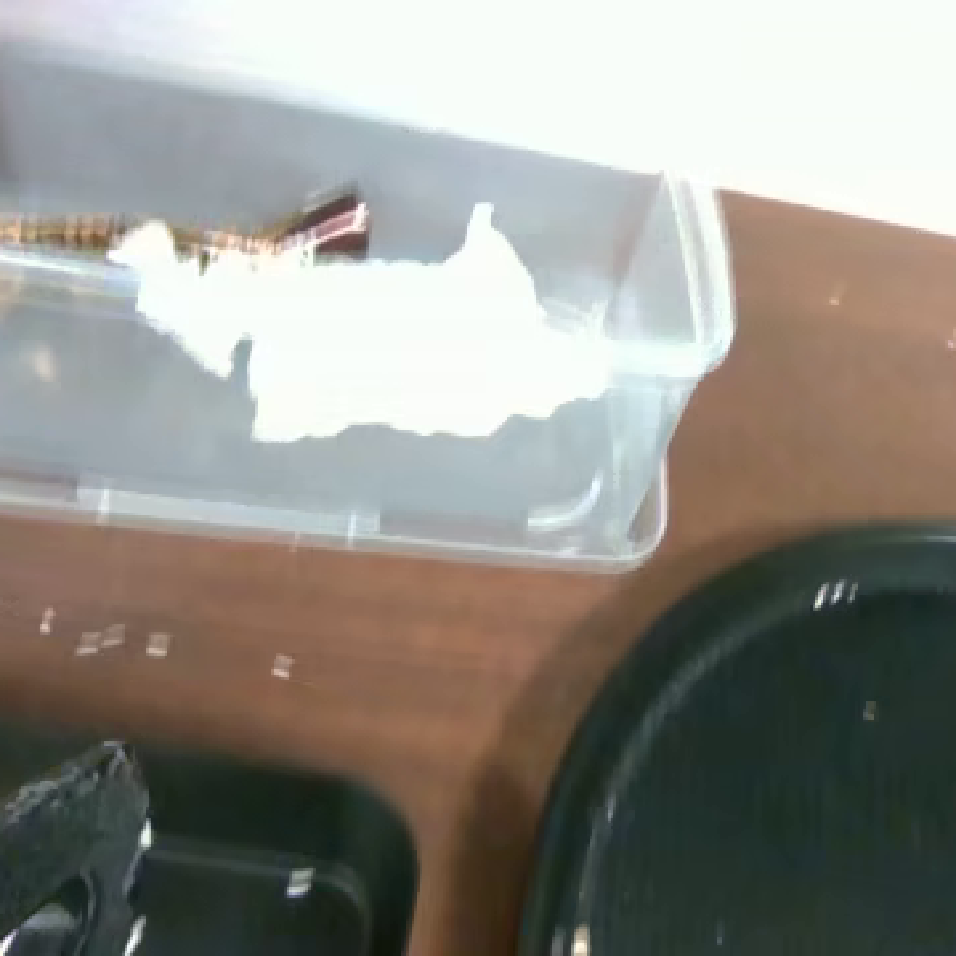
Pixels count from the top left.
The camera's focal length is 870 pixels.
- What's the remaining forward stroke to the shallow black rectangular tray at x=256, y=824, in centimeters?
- approximately 9.0 centimeters
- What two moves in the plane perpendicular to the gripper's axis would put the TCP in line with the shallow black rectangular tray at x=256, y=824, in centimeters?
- 8.2 centimeters to the left / 10.6 centimeters down
